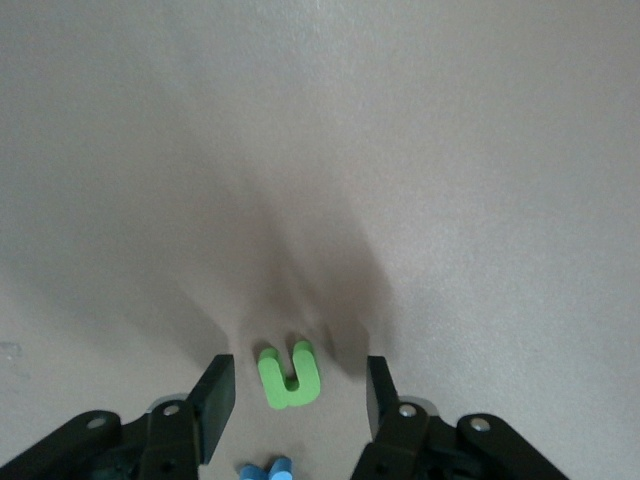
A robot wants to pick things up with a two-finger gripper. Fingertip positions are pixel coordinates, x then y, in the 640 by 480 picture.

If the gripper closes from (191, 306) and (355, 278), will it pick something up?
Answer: No

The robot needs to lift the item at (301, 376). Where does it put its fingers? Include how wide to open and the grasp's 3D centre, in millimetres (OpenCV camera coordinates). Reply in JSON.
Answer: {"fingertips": [[238, 383], [345, 362]], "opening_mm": 45, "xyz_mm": [-13, 53, 159]}

